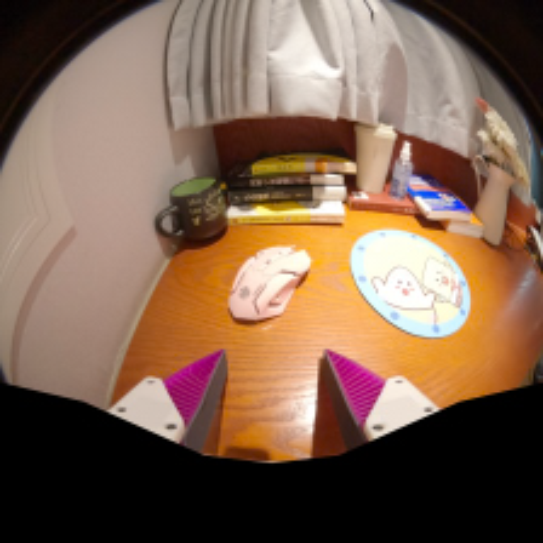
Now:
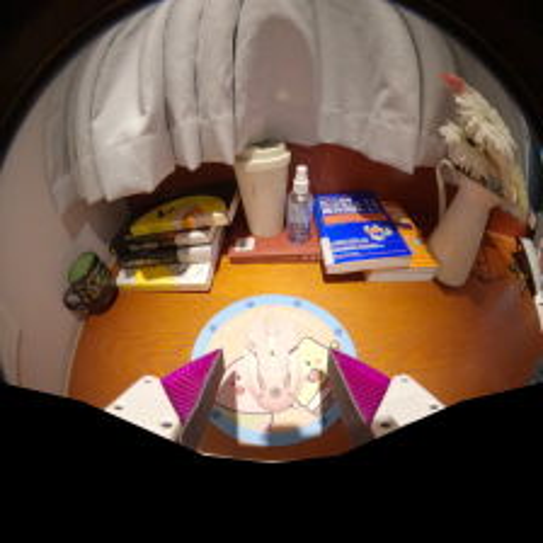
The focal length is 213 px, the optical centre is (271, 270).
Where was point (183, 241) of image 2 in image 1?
[318, 180]
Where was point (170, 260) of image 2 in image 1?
[303, 195]
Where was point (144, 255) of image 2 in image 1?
[269, 190]
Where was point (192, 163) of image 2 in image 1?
[354, 116]
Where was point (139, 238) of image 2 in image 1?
[262, 175]
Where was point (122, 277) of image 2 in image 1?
[234, 211]
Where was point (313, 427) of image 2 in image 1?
[459, 318]
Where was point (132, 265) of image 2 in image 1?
[251, 199]
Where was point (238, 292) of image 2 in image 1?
[367, 227]
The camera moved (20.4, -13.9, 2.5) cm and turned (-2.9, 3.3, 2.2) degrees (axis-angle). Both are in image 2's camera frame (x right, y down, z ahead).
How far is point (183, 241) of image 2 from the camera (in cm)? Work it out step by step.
Match in image 1: (318, 180)
Lens distortion: too large to triangulate
Estimated depth ≈ 32.8 cm
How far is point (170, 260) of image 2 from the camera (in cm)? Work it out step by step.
Match in image 1: (303, 195)
Lens distortion: too large to triangulate
Estimated depth ≈ 33.8 cm
